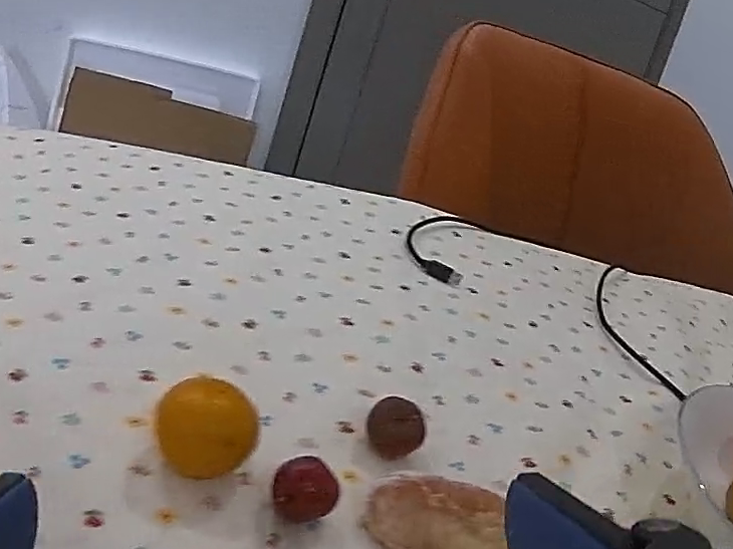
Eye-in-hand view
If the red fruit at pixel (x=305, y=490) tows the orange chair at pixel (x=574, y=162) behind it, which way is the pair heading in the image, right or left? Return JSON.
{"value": "left"}

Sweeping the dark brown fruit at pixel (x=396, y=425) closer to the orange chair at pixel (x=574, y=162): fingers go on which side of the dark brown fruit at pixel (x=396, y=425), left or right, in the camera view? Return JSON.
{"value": "left"}

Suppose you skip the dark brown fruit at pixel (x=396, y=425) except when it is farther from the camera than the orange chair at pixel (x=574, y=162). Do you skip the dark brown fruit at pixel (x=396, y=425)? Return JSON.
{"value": "yes"}

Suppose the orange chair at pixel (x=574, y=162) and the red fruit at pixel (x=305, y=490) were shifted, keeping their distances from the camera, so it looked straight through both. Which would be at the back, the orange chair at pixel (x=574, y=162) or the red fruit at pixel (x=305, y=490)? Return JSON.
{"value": "the orange chair"}

